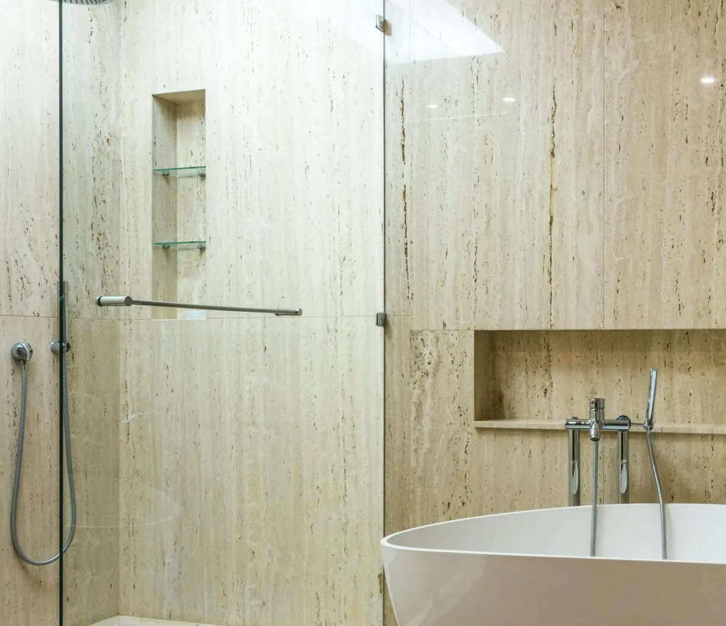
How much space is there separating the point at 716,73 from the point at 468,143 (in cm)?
88

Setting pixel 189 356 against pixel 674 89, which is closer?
pixel 189 356

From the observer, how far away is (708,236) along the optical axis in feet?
10.8

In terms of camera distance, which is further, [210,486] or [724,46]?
[724,46]

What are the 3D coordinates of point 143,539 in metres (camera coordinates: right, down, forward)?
(-0.54, 0.56, 2.48)

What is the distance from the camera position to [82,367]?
7.63ft

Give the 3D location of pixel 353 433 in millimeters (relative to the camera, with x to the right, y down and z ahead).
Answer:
(-33, 419, 3473)

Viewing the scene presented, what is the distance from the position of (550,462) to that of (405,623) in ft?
3.72

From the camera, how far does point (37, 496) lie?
11.8 ft

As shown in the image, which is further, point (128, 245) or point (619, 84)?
point (619, 84)

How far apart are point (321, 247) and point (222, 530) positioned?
100 cm

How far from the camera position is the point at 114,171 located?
2381 mm

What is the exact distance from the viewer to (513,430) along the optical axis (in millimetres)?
3554

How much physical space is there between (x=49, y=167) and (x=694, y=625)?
274 centimetres

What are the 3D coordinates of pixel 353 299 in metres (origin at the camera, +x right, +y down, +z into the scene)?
(-0.03, -0.05, 3.50)

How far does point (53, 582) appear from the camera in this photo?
3728 mm

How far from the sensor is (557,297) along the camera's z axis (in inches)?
137

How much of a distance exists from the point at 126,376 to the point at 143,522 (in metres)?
0.37

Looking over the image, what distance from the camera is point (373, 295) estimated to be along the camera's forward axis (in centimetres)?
364

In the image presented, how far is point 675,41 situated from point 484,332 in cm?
120

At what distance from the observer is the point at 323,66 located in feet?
10.9
